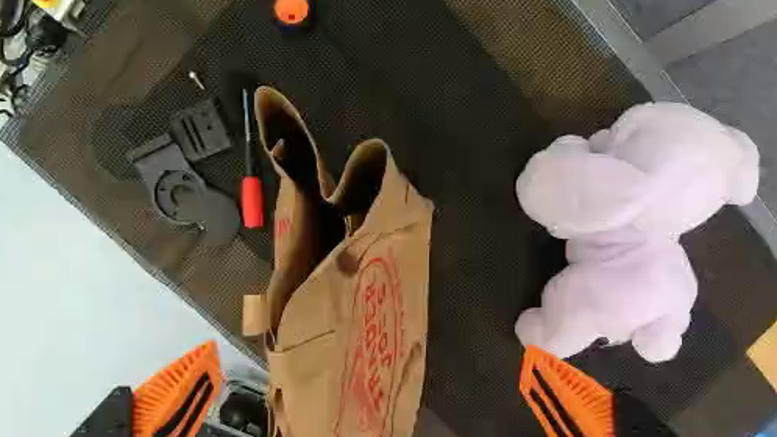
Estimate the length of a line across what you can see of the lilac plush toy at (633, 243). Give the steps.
Actual size ≈ 24.7 cm
Opposite edges: (629, 339), (641, 104)
Size in pixels = √((641 - 629)² + (339 - 104)²) = 235 px
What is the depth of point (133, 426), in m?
0.122
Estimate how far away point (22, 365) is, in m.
1.187
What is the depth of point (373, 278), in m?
0.349
